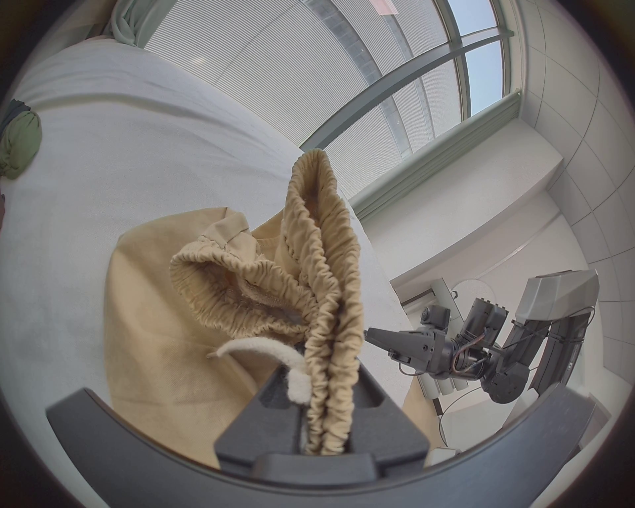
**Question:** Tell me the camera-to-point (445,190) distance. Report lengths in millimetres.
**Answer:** 1515

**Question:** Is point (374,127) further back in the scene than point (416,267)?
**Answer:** No

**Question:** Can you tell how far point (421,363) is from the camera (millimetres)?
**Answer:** 151

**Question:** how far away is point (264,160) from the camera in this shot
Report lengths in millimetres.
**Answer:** 511

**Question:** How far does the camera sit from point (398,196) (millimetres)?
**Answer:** 1718

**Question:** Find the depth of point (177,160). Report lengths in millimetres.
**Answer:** 234

